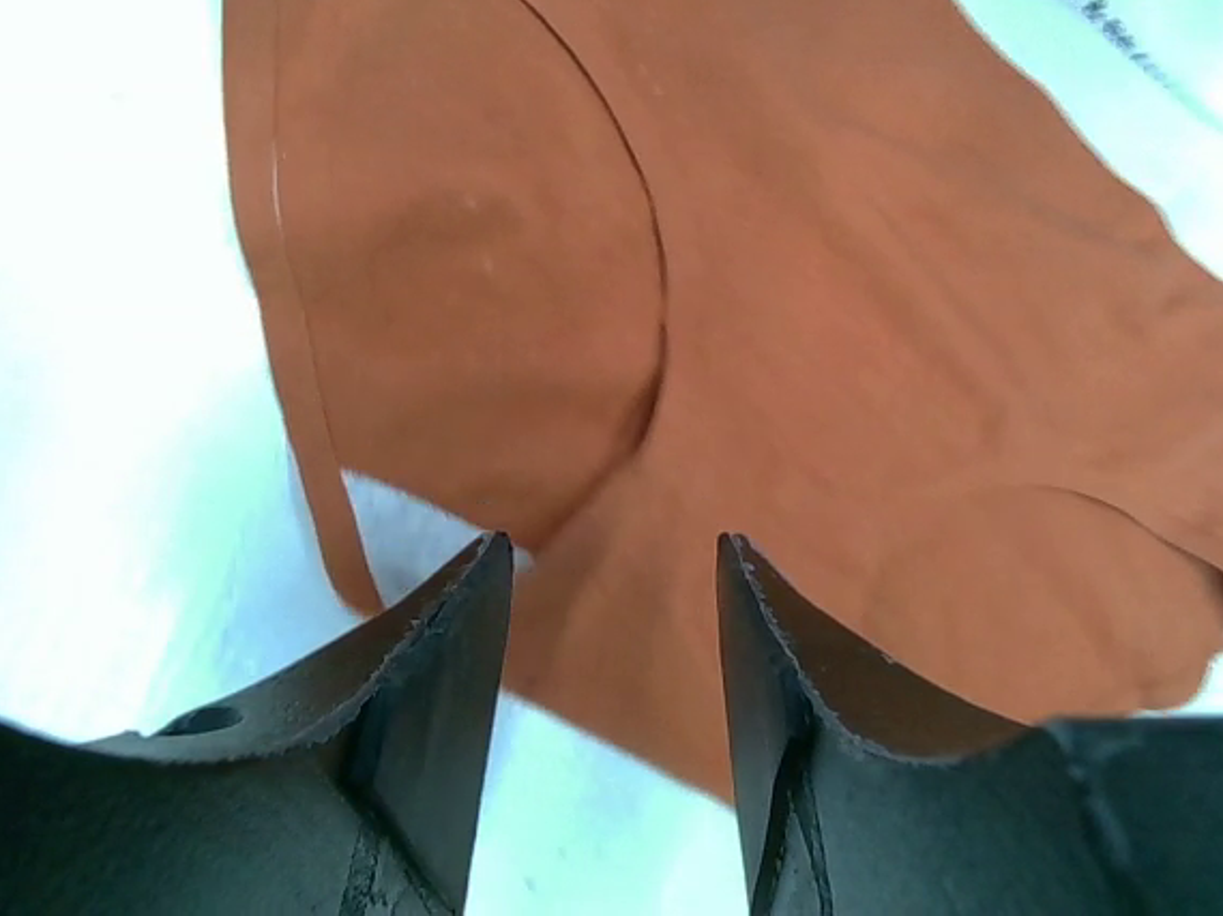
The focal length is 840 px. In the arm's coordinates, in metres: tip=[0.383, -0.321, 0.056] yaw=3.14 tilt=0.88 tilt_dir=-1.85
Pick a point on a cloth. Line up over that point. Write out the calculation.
Cloth: at (659, 228)
Going straight down, the gripper lands at: (566, 517)
Error right in the picture ≈ 0.021 m
Error up in the picture ≈ 0.065 m
Picture right, in the arm's axes = (cos(yaw), sin(yaw)) = (cos(3.14), sin(3.14)) = (-1.000, 0.002)
Picture up, in the arm's axes = (-sin(yaw), cos(yaw)) = (-0.002, -1.000)
Move = error right × picture right + error up × picture up = 0.021 × (-1.000, 0.002) + 0.065 × (-0.002, -1.000) = (-0.021, -0.065) m
New position = tip + move = (0.383, -0.321) + (-0.021, -0.065) = (0.362, -0.386) m
Length of the move = √((-0.021)² + (-0.065)²) = 0.068 m
Lined up before the move (within 0.02 m)? 0.068 ≥ 0.02, so no
